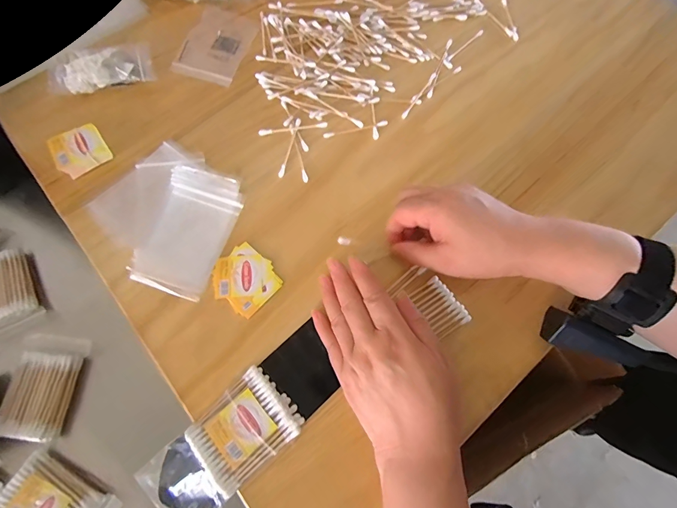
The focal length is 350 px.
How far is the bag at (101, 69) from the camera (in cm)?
38.3
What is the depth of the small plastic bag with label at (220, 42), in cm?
42.2
